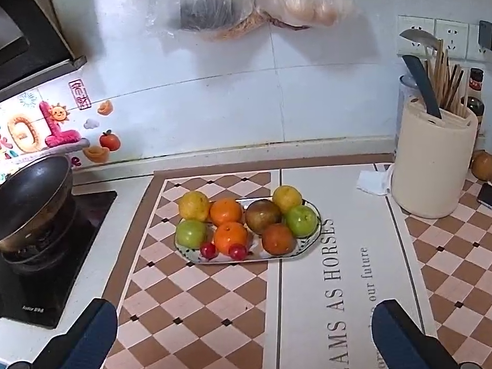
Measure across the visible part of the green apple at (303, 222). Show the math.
Physical size ≈ 5.5 cm
Edge pixels: (292, 208), (312, 233)
Size in the image = √((312 − 292)² + (233 − 208)²) = 32 px
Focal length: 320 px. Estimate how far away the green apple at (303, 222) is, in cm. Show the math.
Depth = focal length × physical size ÷ size in the image = 320 × 5.5 ÷ 32 = 55.0 cm
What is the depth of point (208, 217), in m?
0.620
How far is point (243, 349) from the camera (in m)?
0.454
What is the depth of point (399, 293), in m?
0.471
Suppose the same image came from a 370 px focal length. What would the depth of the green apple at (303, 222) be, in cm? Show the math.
Depth = focal length × physical size ÷ size in the image = 370 × 5.5 ÷ 32 = 63.6 cm
